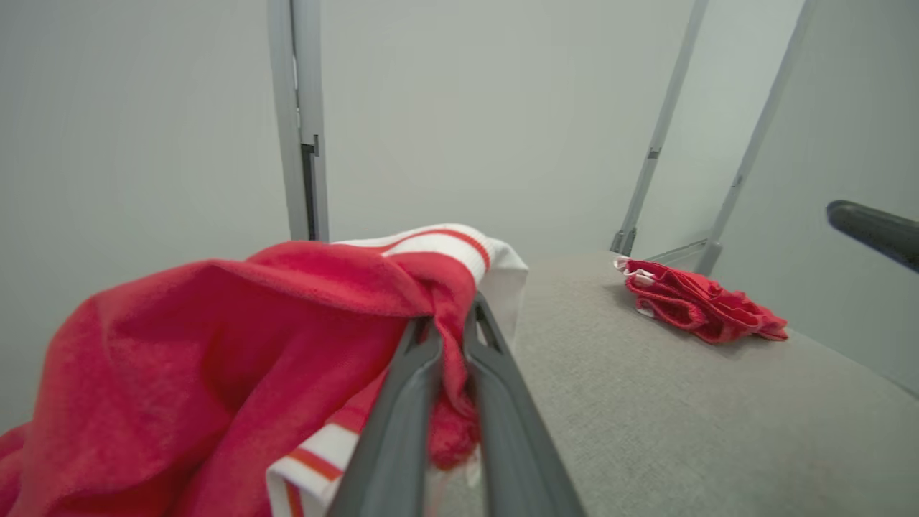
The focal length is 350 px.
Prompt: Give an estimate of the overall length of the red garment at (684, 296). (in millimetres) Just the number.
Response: 204

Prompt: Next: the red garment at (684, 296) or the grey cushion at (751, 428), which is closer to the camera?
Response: grey cushion

